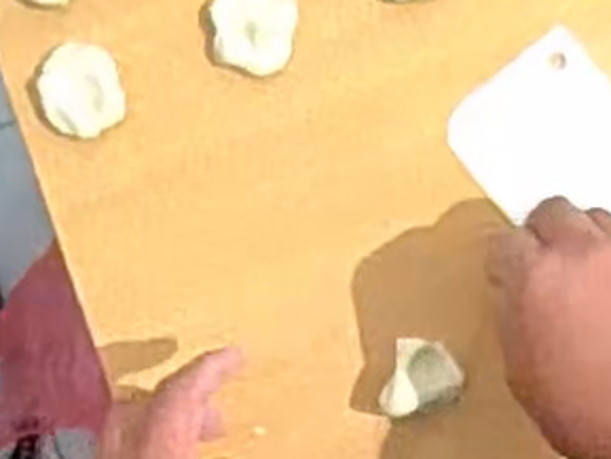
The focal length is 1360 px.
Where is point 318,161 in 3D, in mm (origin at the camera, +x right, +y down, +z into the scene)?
(6, -32, 648)

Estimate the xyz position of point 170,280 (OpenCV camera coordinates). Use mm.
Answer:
(-64, 24, 653)

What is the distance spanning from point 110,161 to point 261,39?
0.304ft

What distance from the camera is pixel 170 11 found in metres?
0.658

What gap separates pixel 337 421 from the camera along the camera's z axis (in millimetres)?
635

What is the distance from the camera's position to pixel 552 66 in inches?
25.01

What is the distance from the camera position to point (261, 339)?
64.3 centimetres

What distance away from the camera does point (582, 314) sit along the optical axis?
1.690 feet

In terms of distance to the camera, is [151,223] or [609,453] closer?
[609,453]

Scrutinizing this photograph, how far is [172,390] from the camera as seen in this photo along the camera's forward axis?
55.6 centimetres

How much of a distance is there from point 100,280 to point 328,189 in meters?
0.117

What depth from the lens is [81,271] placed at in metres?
0.660

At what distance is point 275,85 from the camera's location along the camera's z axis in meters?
0.652

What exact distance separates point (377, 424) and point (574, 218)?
142 mm

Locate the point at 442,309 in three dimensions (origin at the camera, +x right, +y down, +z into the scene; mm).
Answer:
(65, 38, 638)

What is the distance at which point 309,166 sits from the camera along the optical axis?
2.128 ft

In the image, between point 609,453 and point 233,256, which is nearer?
point 609,453

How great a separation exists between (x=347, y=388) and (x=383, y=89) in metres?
0.142

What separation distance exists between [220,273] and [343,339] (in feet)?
0.217

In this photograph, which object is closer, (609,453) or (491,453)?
(609,453)

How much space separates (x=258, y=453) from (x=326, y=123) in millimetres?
159
